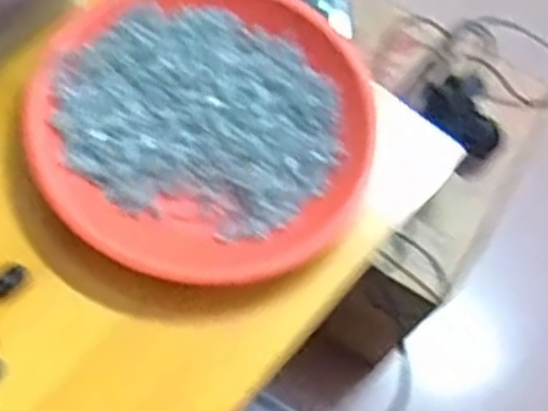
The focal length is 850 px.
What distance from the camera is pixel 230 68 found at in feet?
1.644

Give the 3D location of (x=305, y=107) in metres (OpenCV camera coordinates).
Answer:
(0.018, -0.057, 0.501)

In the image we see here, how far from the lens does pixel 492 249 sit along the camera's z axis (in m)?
1.322

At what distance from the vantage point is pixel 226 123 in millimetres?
488

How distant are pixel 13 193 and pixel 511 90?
0.563 m

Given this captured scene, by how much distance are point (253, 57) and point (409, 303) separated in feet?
1.147

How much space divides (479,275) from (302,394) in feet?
1.352

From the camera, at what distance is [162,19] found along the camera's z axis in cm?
50.7

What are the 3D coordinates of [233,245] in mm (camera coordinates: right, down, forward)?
(-22, 22, 465)

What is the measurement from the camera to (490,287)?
1337 millimetres

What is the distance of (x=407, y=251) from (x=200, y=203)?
13.64 inches

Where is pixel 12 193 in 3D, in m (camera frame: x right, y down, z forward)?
(-0.143, -0.007, 0.453)

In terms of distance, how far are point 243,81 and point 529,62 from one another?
0.482 meters

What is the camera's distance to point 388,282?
30.85 inches

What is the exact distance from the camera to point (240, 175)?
18.90 inches

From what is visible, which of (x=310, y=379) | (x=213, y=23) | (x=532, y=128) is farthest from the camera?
(x=310, y=379)

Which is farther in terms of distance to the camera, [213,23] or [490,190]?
[490,190]

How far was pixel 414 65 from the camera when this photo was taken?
869mm

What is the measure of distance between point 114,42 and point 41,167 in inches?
3.65

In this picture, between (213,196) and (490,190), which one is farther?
(490,190)

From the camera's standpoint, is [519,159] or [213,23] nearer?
[213,23]

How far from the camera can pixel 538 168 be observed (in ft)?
4.015

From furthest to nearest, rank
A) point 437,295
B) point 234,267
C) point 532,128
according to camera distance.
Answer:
point 532,128
point 437,295
point 234,267
